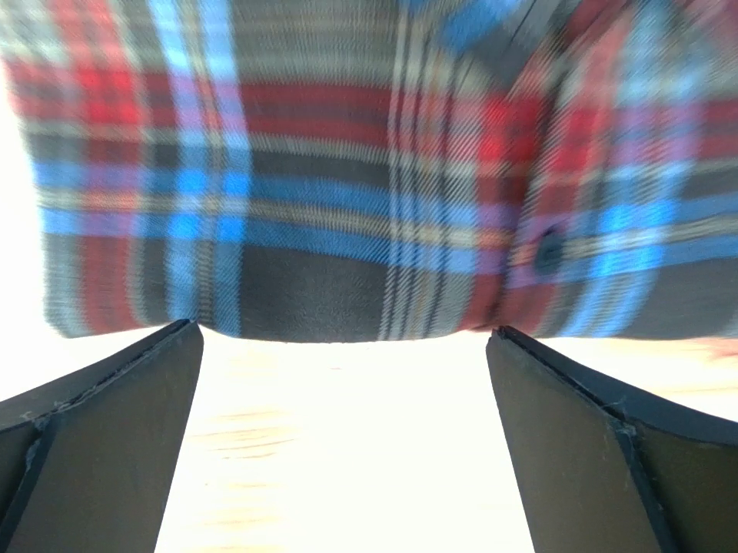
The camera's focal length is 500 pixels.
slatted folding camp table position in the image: slatted folding camp table not found
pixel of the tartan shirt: (x=403, y=173)
